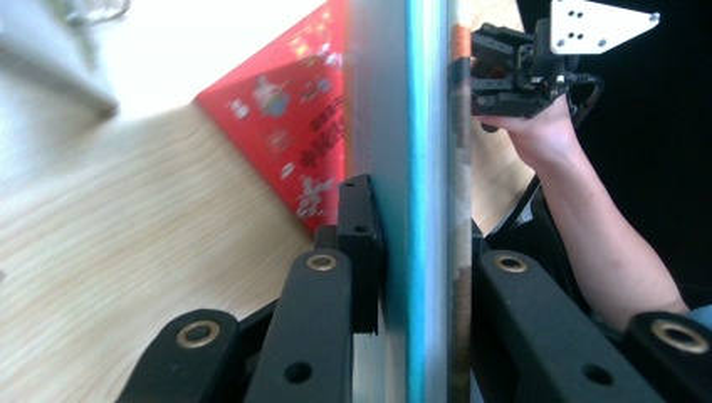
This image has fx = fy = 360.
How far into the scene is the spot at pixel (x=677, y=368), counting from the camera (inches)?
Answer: Around 2.0 inches.
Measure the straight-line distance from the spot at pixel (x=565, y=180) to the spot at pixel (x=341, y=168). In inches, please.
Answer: Close to 9.9 inches.
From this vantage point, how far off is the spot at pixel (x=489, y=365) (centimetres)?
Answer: I'd say 7.0 centimetres.
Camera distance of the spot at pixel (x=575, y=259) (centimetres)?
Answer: Looks like 44.2 centimetres.
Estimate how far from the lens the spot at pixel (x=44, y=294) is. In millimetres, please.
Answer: It's 214 millimetres away.
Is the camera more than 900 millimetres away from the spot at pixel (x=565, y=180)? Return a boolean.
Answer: false
